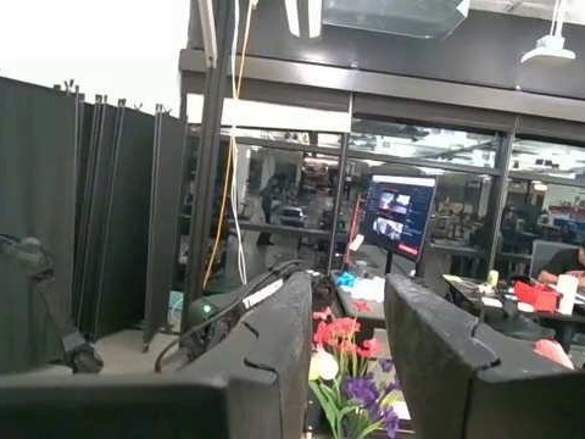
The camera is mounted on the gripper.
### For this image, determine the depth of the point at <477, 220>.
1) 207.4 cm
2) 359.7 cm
2)

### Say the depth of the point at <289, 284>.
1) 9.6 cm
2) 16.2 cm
1)

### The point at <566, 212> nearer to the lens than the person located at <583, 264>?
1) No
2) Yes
1)

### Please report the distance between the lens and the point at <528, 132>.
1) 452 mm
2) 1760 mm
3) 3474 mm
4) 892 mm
3)

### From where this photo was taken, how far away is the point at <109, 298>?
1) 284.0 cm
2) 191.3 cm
1)

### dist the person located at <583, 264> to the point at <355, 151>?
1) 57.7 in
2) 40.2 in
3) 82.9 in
3)

